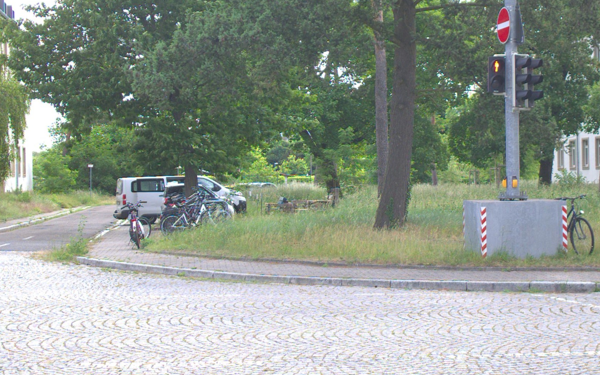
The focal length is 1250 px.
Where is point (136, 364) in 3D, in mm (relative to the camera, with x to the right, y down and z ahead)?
(-1342, 1450, 10311)

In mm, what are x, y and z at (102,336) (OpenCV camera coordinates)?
(-1917, 1434, 12151)

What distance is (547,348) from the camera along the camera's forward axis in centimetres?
1108

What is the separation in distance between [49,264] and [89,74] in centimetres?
1644

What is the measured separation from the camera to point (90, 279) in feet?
65.4

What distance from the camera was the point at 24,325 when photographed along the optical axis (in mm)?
13048

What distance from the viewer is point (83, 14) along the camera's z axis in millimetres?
40726

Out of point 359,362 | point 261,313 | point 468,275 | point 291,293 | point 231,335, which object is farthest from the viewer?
point 468,275

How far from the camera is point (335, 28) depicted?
24596 millimetres

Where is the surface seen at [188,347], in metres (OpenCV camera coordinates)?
(-1.01, 1.44, 11.36)

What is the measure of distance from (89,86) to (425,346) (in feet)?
95.8

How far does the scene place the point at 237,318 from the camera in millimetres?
13568

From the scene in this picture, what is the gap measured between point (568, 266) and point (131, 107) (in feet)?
78.8

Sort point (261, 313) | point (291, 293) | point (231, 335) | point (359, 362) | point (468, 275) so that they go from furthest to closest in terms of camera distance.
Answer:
point (468, 275) > point (291, 293) > point (261, 313) > point (231, 335) > point (359, 362)

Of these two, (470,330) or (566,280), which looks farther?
(566,280)

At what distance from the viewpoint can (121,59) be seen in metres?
39.4

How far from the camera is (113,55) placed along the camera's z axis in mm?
39928

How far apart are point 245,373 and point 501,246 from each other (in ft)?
35.4

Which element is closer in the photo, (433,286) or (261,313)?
(261,313)

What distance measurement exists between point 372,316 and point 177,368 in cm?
361

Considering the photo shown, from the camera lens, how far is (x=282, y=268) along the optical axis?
21.3 metres

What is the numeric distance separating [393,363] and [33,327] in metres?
4.34

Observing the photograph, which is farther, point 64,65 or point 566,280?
point 64,65
